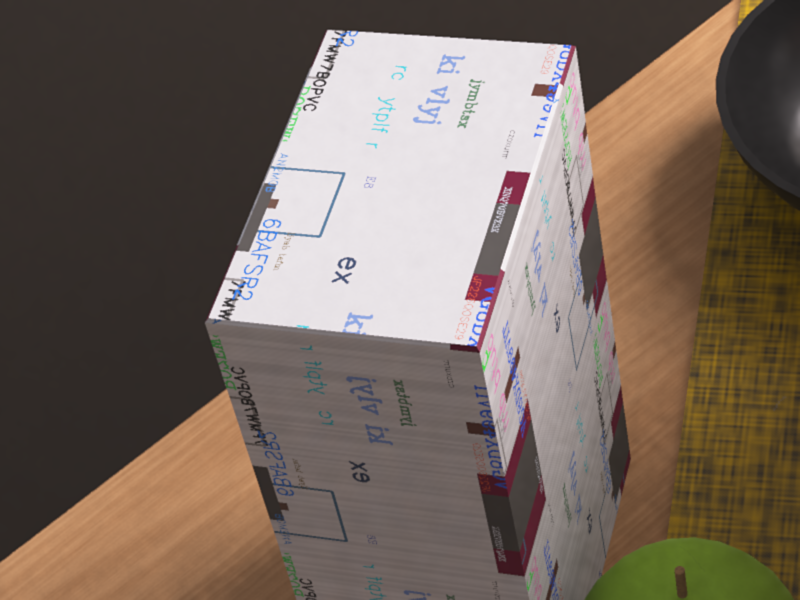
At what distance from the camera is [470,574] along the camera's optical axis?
0.558m

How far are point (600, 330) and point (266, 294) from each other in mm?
128

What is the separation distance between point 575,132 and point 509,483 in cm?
8.9

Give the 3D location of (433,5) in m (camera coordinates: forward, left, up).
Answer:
(1.053, -0.015, 0.133)

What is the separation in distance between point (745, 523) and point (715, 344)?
0.066m

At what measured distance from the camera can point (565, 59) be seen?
1.794ft

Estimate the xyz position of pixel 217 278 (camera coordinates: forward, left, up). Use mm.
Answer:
(1046, 82, 10)

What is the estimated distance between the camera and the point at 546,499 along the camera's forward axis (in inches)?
22.33

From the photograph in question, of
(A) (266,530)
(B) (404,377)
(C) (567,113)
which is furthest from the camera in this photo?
(A) (266,530)

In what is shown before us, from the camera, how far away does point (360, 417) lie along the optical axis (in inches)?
20.52

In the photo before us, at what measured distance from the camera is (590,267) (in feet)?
1.937

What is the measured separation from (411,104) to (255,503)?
0.579ft

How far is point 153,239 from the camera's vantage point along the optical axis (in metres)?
1.004

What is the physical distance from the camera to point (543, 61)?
54.8cm

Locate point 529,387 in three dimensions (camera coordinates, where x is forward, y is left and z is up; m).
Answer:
(0.539, -0.030, -0.020)

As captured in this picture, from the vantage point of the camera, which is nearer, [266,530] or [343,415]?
[343,415]

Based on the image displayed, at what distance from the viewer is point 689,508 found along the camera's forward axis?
65.2 centimetres

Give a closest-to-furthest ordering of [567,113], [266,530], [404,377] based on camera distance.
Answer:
[404,377], [567,113], [266,530]

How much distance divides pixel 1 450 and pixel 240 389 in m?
0.501

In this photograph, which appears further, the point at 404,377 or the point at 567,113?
the point at 567,113

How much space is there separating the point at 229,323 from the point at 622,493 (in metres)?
0.190

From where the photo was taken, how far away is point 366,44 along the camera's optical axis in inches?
22.10
